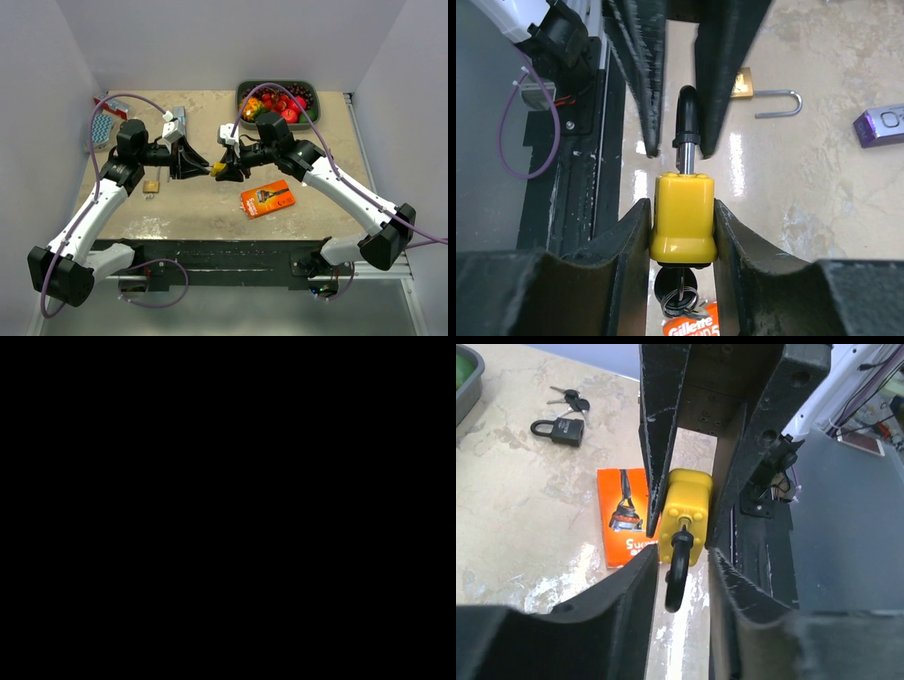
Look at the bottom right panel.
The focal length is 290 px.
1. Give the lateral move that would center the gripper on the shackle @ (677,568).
Left 0.1 cm.
